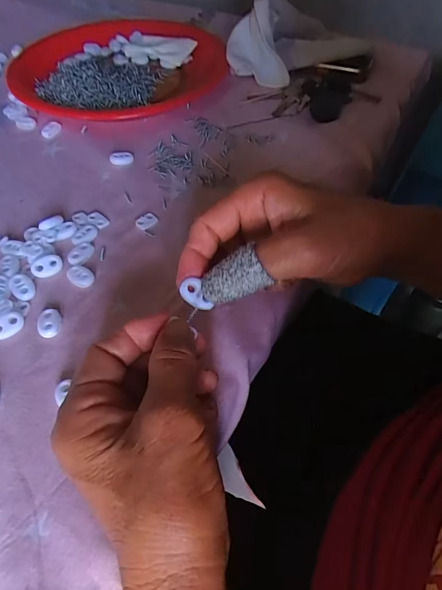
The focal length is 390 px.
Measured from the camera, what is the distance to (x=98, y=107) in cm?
42.4

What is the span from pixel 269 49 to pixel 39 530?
49.5 centimetres

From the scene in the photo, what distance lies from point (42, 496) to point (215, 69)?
486 mm

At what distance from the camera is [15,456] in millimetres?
219

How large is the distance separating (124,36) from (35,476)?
553 millimetres

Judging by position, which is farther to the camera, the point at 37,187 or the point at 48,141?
the point at 48,141

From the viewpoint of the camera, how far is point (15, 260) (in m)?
0.305

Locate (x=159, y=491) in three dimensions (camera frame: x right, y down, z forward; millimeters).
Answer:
(-23, 74, 149)

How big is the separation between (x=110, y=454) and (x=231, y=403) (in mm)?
96

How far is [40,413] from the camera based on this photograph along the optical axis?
0.234 metres

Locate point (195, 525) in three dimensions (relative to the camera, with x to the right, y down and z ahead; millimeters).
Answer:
(-9, 86, 147)

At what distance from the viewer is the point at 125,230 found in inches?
12.84

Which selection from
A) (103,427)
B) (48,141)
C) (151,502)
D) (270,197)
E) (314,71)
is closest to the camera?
(151,502)

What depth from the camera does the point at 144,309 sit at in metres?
0.278

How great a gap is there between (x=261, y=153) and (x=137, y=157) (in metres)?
0.122

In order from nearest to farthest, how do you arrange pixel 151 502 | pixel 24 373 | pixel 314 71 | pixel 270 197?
pixel 151 502
pixel 270 197
pixel 24 373
pixel 314 71

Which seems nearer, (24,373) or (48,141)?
(24,373)

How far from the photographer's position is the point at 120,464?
15.9cm

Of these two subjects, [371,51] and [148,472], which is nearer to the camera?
[148,472]

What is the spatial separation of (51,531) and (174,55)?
50.8 cm

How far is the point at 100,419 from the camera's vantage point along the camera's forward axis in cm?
17.3

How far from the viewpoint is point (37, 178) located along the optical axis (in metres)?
0.372

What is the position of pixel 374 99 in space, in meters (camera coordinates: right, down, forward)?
(0.181, -0.231, 0.460)
